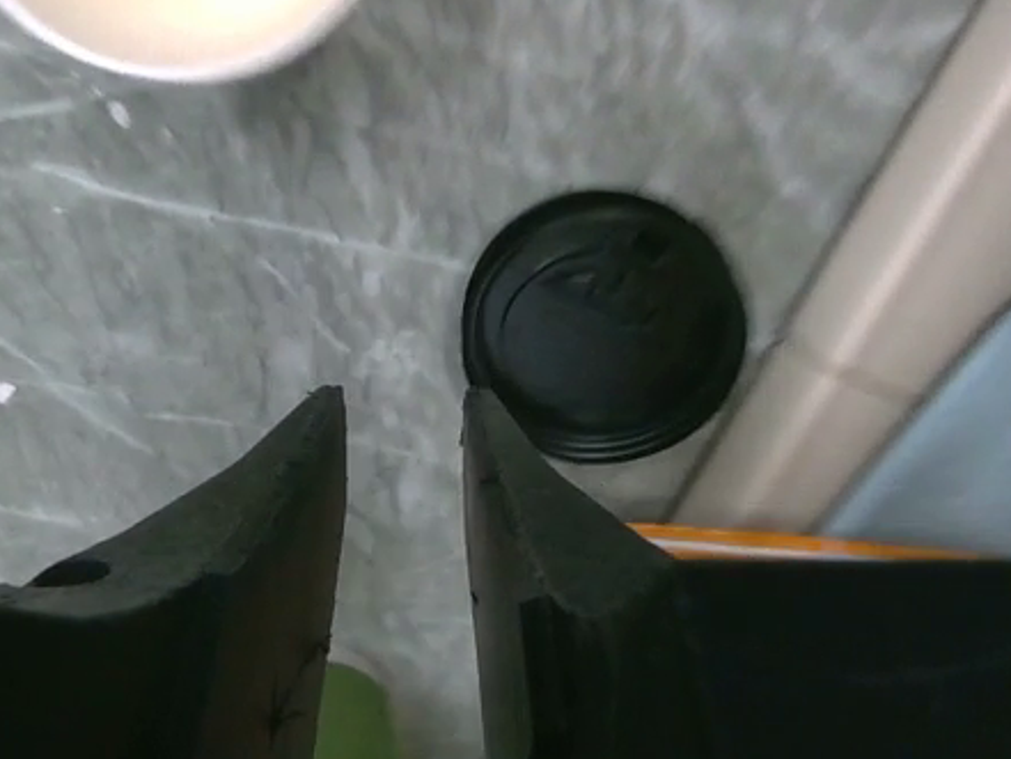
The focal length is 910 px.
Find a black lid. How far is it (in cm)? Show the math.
Location: (604, 303)
Edges: (505, 227), (705, 420)
Size in the image = √((705 − 505)² + (420 − 227)²) = 278 px
True size ≈ 9.4 cm
Depth = focal length × true size ÷ size in the image = 910 × 9.4 ÷ 278 = 30.8 cm
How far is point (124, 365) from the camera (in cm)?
31.4
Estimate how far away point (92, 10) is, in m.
0.185
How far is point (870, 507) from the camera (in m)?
0.323
